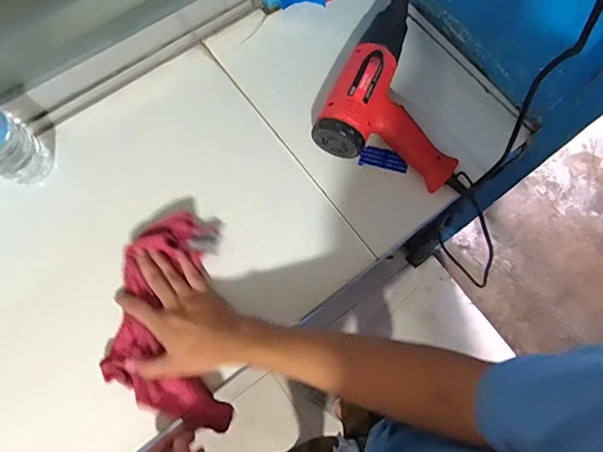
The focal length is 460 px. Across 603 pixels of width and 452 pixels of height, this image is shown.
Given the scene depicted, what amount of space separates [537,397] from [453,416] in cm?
11.1

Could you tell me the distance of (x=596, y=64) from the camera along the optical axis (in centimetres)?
48.5

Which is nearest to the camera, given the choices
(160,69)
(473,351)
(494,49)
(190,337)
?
(190,337)

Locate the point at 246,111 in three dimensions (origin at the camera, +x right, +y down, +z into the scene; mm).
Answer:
(-78, -168, 648)

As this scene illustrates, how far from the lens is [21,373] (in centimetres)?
59.9

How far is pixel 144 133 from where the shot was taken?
2.149ft

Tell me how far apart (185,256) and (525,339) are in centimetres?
114.1

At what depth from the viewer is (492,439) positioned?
34.5 cm

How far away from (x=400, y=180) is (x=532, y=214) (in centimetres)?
104.0

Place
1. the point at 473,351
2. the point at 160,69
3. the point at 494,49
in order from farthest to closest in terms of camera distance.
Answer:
the point at 473,351 > the point at 160,69 > the point at 494,49

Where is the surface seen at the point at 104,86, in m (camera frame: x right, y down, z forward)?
(-0.280, -0.202, 0.650)

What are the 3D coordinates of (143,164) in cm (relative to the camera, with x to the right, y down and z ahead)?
(-22.0, -8.9, 64.7)

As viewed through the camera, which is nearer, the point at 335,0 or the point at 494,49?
the point at 494,49

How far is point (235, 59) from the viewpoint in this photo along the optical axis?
66.0 cm

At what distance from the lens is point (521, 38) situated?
56.4cm

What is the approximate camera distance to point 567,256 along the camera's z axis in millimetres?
1419

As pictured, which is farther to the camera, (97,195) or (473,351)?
(473,351)

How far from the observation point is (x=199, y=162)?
2.122 ft

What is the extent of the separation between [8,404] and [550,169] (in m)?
1.56

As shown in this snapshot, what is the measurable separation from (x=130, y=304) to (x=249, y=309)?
139 mm

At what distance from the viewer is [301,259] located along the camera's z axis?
59.6 centimetres

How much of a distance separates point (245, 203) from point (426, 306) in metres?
0.92

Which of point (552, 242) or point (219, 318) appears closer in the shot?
point (219, 318)
